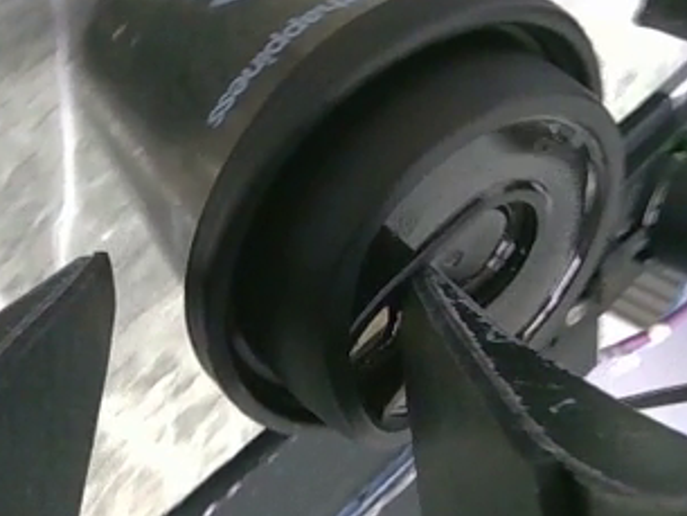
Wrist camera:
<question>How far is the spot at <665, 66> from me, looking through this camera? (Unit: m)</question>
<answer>Estimated at 0.401 m.</answer>
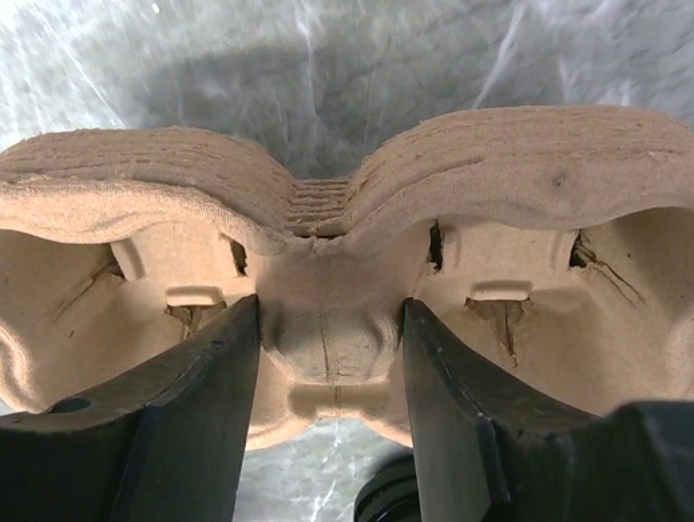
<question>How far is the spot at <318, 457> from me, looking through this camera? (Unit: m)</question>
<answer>Estimated at 0.317 m.</answer>
